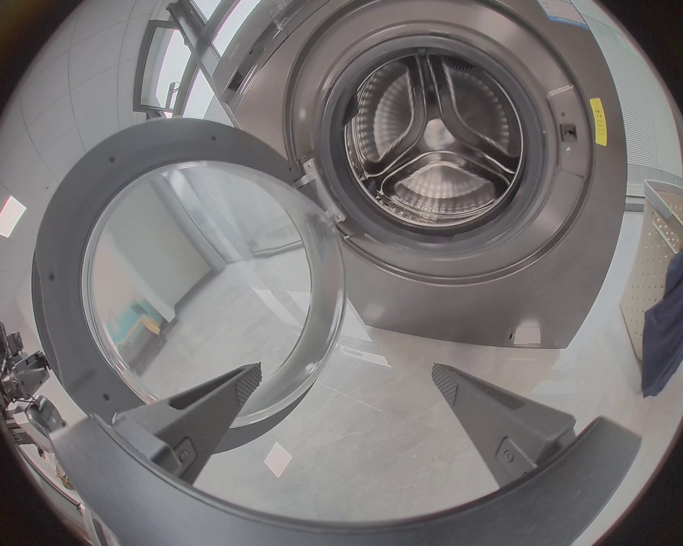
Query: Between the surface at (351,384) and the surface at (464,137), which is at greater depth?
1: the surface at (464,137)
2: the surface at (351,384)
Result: 2
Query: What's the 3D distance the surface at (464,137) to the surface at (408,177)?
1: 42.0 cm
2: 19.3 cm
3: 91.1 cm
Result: 2
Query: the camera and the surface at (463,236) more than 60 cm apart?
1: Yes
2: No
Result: 2
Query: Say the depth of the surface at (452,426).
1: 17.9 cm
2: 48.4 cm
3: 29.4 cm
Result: 3
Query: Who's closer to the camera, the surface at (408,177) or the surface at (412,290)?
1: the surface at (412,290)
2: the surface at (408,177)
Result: 1
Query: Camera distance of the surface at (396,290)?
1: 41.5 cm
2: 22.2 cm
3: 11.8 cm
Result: 1
